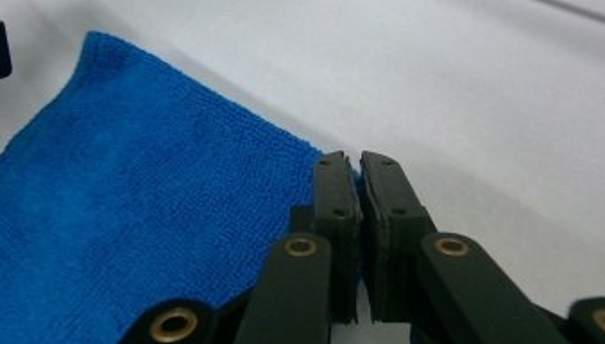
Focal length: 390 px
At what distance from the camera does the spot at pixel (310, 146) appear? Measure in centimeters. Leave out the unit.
12.7
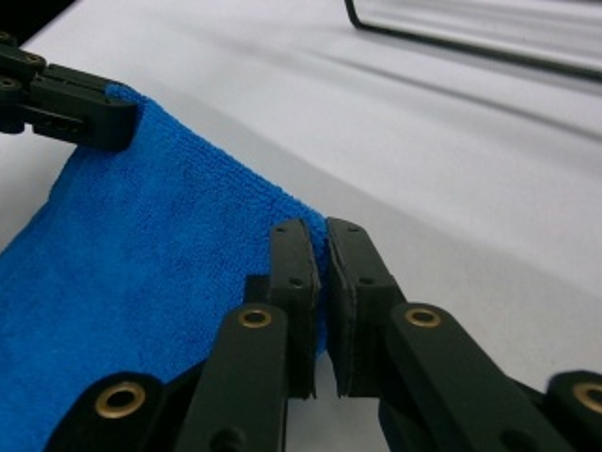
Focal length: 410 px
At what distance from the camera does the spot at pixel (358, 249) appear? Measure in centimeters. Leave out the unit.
9.2
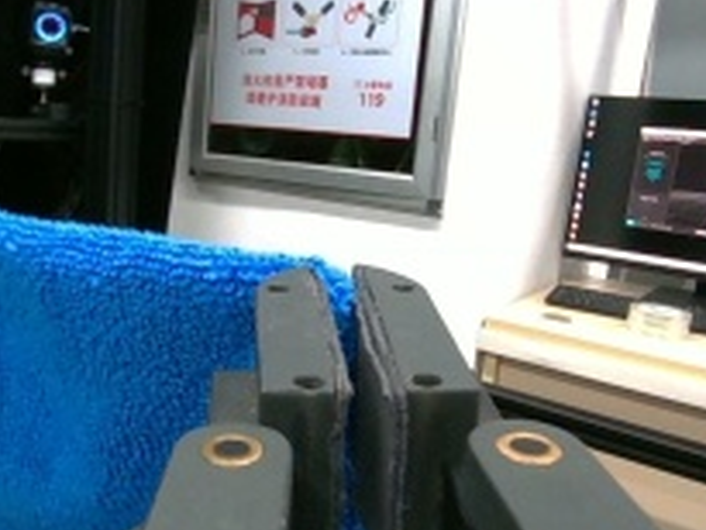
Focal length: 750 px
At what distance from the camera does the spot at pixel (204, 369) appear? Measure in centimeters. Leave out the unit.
13.5
